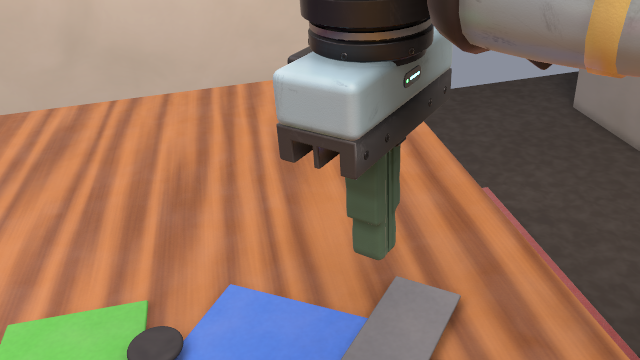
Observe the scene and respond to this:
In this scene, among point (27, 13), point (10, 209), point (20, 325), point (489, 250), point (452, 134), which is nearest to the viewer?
point (20, 325)

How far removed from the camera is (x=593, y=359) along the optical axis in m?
0.430

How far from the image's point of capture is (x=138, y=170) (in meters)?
0.738

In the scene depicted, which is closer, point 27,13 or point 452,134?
point 27,13

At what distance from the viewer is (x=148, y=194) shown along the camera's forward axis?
2.243 ft

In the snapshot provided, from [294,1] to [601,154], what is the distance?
1319mm

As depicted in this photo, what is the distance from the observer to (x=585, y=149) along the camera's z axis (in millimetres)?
2289

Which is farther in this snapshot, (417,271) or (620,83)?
(620,83)

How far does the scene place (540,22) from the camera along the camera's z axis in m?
0.178

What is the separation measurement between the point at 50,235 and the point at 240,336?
281 mm

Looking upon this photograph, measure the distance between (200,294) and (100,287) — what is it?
9.9cm

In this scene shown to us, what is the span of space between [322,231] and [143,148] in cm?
32.9

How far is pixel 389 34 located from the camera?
0.266 meters

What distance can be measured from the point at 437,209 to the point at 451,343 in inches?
7.53

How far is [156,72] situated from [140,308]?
1.751 m

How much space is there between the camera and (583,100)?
100.50 inches

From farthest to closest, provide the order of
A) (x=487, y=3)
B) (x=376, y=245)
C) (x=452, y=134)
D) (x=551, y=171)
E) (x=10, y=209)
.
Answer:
(x=452, y=134) > (x=551, y=171) > (x=10, y=209) > (x=376, y=245) > (x=487, y=3)

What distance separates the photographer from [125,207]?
661 mm

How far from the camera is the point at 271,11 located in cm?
209.4

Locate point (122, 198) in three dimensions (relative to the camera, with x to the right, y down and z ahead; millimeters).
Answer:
(-233, 22, 679)

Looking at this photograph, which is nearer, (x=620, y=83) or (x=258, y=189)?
(x=258, y=189)

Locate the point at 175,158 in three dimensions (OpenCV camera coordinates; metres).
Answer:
(-0.190, -0.028, 0.760)

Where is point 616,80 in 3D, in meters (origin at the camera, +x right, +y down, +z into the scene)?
(1.191, -0.400, 2.316)
